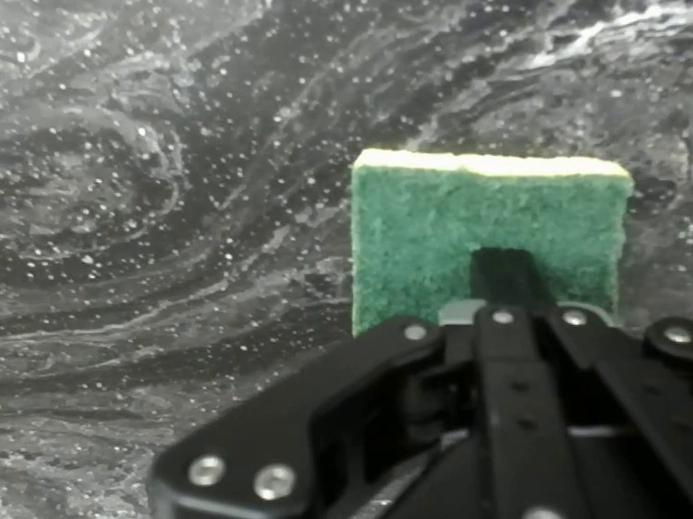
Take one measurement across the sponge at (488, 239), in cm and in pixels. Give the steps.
Real size ≈ 7.2 cm
Opposite edges: (351, 242), (625, 238)
Apparent size = √((625 - 351)² + (242 - 238)²) = 274 px
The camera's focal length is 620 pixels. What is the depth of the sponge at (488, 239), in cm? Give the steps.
Distance from the camera = focal length · real size / apparent size = 620 · 7.2 / 274 = 16.3 cm
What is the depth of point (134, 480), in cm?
23.3
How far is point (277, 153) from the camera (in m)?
0.175
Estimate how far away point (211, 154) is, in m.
0.177
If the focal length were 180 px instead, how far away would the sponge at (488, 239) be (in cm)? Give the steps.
Distance from the camera = focal length · real size / apparent size = 180 · 7.2 / 274 = 4.7 cm
